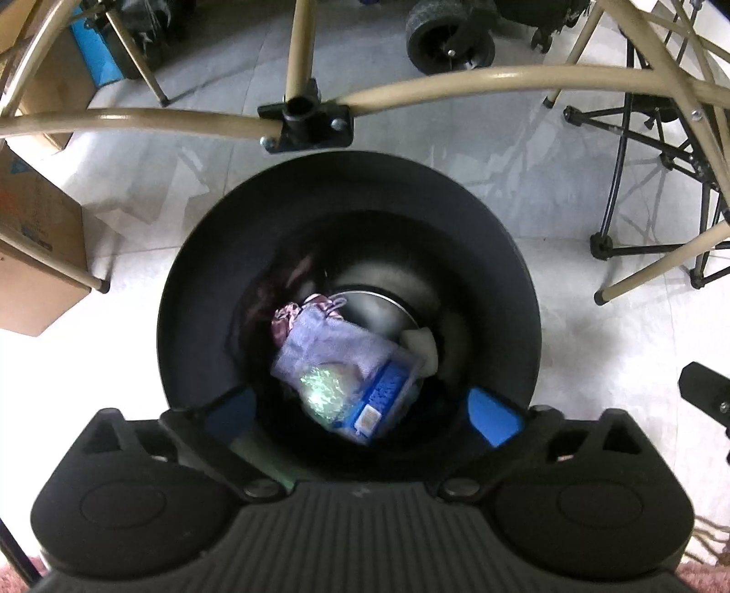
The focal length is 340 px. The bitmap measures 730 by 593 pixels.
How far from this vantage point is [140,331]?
1.479ft

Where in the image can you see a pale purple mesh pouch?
(332, 347)

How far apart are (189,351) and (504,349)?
20.8 cm

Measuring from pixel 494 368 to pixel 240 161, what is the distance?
509mm

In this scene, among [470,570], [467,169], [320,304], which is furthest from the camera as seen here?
[467,169]

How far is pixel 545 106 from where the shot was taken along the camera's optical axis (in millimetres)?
556

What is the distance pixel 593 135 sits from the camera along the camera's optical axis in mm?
544

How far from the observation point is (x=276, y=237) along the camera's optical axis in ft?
0.85

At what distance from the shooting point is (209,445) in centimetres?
7.3

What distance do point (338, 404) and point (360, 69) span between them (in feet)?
2.06

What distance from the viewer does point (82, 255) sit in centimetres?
46.6

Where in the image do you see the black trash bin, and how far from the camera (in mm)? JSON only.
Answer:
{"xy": [191, 292], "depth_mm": 200}

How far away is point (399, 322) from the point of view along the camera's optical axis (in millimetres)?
446

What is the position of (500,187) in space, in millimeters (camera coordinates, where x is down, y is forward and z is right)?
(-192, 505, 225)

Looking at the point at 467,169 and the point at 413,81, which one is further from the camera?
the point at 467,169

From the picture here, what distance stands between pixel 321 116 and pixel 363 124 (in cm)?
43.7

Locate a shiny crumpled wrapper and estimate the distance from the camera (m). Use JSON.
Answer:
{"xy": [323, 388], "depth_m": 0.316}

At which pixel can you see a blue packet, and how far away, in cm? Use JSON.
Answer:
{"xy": [379, 404], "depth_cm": 31.6}

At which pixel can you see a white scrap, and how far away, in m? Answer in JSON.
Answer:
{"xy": [422, 345], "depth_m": 0.384}

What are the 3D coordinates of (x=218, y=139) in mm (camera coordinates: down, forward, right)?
(-301, 531, -265)

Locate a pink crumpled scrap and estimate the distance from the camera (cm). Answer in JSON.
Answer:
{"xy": [287, 319], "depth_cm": 35.5}

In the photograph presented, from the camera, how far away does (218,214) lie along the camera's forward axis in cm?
19.4

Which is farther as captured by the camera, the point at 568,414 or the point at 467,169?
the point at 467,169
